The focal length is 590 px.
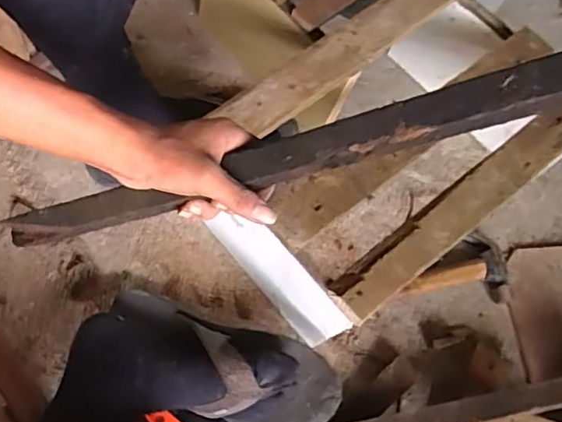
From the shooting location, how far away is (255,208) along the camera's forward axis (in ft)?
1.460

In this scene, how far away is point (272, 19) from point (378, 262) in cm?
32.6

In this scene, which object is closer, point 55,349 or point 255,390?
point 255,390

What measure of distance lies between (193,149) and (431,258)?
267mm

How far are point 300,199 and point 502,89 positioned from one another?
21.8 cm

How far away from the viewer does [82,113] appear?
40.4 centimetres

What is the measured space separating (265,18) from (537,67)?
401 millimetres

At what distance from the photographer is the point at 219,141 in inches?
17.70

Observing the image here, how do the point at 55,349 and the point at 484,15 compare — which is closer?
the point at 55,349

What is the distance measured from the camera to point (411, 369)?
676 mm

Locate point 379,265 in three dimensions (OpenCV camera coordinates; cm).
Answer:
(8.6, 5.1, 56.7)

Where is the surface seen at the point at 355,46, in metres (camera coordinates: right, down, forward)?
(0.074, -0.178, 0.669)

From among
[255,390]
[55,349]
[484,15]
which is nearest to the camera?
[255,390]

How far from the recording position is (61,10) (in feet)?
1.608

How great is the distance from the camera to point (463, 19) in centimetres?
75.4

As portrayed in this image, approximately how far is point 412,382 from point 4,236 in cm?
52.1

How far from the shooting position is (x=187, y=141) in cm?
43.8

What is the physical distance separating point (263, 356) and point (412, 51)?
0.494m

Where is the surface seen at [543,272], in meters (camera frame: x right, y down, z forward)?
(0.315, 0.078, 0.791)

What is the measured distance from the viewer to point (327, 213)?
57.7cm

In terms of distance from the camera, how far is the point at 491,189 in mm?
617

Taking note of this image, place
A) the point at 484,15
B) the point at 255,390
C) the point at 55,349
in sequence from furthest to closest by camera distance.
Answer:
1. the point at 484,15
2. the point at 55,349
3. the point at 255,390
